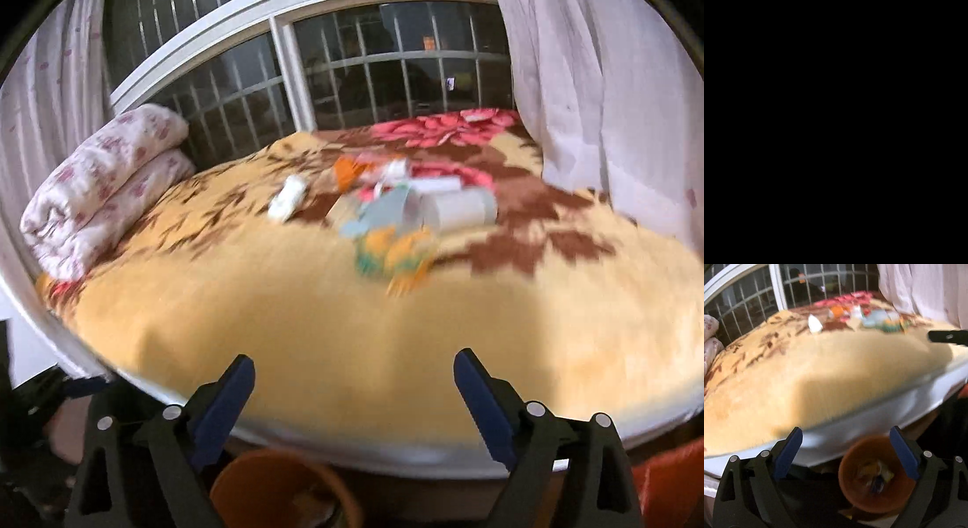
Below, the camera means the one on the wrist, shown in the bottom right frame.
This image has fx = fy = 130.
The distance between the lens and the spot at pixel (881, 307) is 48.0 cm.
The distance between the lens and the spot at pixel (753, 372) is 21.9 cm.
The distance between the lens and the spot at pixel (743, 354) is 31.6 cm.
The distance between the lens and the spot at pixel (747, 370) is 23.3 cm.
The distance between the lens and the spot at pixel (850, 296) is 58.3 cm.
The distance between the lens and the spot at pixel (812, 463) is 44.5 cm.
